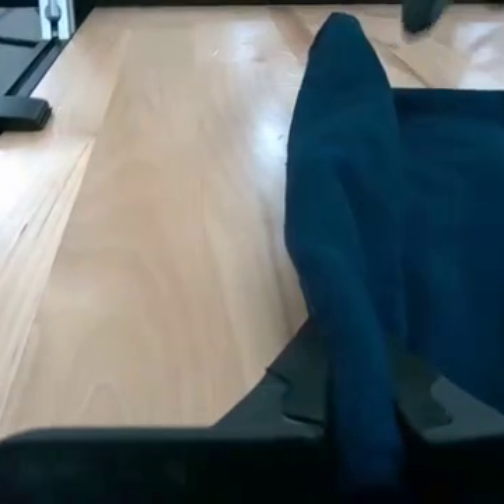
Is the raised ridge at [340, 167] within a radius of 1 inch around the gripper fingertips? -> no
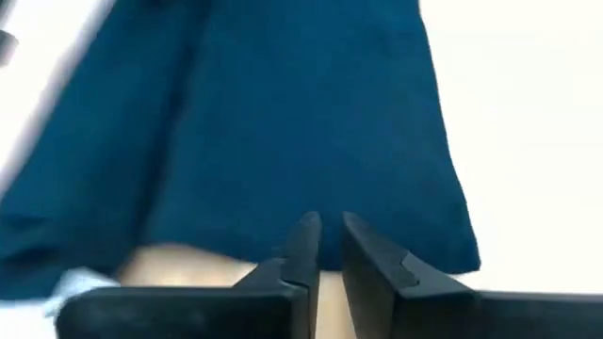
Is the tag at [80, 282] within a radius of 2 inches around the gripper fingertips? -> no
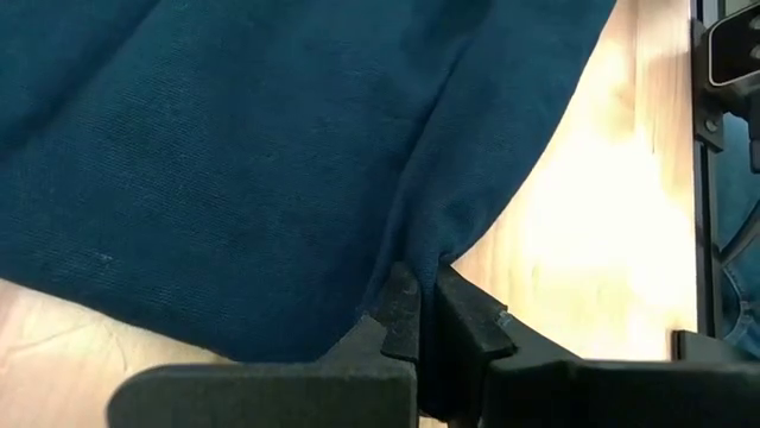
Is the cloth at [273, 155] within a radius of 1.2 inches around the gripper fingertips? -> no
